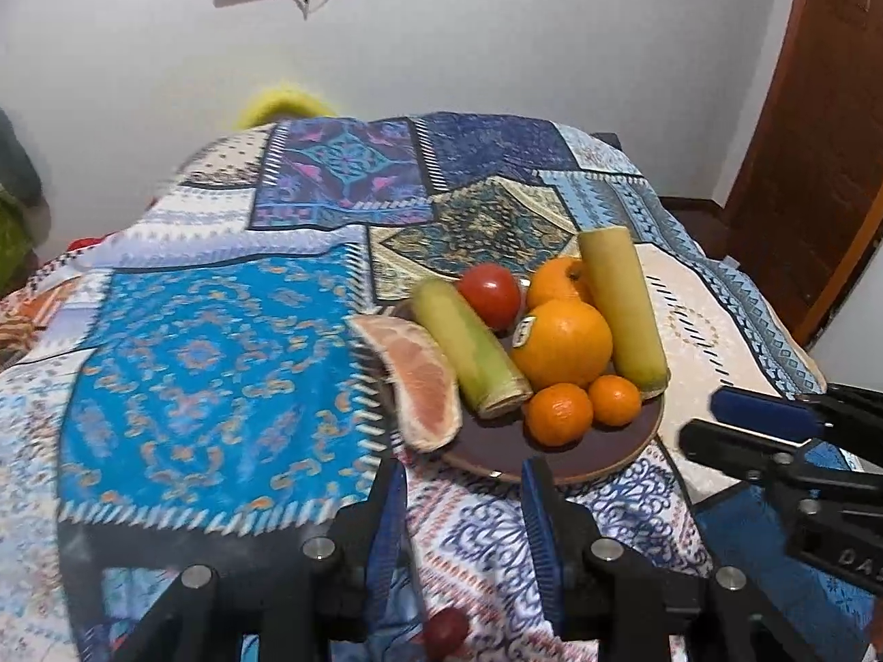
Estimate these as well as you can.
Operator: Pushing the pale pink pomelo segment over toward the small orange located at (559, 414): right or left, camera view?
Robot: Right
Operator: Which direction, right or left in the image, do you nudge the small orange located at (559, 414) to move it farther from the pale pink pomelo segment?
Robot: Right
